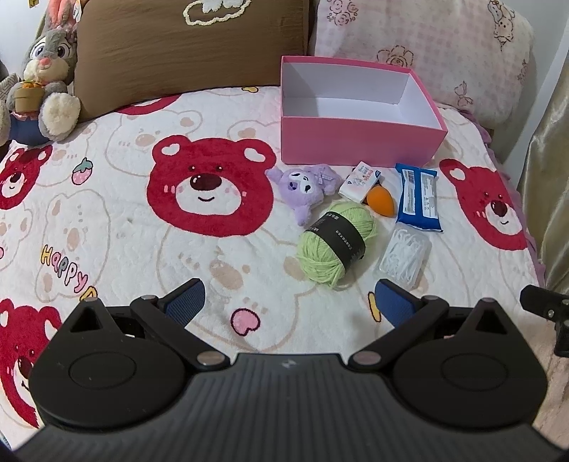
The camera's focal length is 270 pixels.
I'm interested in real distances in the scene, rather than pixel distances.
Prompt: what is distance between point <435, 410> and point <70, 191>
Response: 624 millimetres

Prompt: what is distance between point <479, 309> and point <504, 182>
Response: 590 millimetres

Prompt: what is distance between point <140, 181> and point <83, 132>
Response: 303 millimetres

Prompt: What's the depth to point <140, 181>?
Response: 437 millimetres

